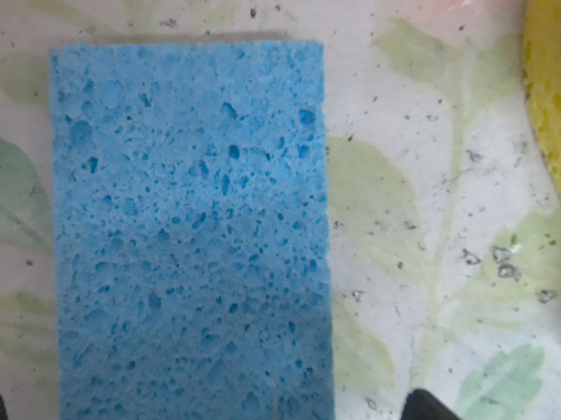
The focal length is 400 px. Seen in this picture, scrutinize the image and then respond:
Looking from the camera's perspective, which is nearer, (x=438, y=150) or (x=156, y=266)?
(x=156, y=266)

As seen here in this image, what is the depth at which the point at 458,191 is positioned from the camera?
0.467 ft

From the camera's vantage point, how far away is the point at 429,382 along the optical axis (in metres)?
0.143

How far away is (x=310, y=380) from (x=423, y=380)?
0.044 meters

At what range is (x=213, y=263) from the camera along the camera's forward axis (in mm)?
111

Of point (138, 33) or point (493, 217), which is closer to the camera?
point (138, 33)

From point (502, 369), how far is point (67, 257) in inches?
5.46

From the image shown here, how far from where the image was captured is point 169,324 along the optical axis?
10.8 centimetres

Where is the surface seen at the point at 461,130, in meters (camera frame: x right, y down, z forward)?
(0.056, -0.024, 0.142)

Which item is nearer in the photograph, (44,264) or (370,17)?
(44,264)

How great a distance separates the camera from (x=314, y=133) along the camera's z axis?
115 millimetres

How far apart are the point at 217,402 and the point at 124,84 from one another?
84 millimetres

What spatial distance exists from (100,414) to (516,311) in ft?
0.432

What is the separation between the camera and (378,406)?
13.9 centimetres

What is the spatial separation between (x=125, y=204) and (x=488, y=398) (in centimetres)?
12.8

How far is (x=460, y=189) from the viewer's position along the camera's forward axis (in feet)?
0.468

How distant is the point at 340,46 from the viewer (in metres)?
0.131

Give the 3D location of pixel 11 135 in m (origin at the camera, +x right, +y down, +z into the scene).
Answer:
(-0.079, -0.021, 0.106)

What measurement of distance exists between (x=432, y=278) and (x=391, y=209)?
2.5 centimetres

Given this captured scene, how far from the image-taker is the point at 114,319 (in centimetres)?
10.3

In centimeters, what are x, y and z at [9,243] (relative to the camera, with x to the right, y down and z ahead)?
(-8.0, 0.9, 10.8)
